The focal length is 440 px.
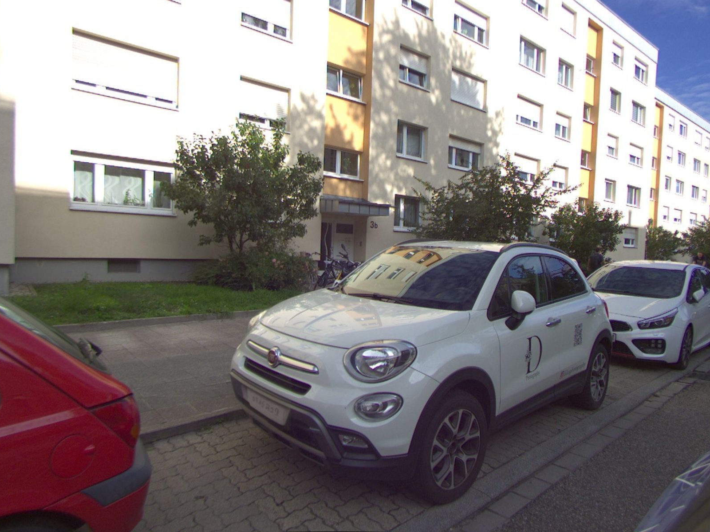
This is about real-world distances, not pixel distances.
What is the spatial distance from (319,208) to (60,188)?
24.2 feet

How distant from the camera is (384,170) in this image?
16443mm

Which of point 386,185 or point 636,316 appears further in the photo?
point 386,185

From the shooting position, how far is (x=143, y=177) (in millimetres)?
11709

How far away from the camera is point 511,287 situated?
3254 mm

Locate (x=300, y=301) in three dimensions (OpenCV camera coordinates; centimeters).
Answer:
(-41, 26, 329)

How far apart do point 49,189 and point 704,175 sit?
5946 cm

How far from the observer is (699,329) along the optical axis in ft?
21.7

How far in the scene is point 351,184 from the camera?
628 inches

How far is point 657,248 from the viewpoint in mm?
36185

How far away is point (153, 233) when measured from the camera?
11470 millimetres

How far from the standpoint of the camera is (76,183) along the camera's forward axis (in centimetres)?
1076

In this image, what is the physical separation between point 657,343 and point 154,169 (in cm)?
1142

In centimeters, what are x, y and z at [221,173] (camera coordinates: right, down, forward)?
(-315, -209, 1020)

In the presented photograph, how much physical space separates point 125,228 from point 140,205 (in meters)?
0.95

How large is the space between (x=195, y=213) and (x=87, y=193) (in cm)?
336

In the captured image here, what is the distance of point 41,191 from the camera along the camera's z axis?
9.84 meters

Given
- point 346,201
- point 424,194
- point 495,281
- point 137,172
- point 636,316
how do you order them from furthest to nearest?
point 424,194 → point 346,201 → point 137,172 → point 636,316 → point 495,281

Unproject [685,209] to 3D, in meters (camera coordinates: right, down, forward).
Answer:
(33.31, -5.43, 45.86)

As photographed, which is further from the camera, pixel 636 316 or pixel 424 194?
pixel 424 194

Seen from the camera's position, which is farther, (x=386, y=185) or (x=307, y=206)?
(x=386, y=185)

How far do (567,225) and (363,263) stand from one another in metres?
21.1

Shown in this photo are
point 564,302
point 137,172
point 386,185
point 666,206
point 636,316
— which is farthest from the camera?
point 666,206
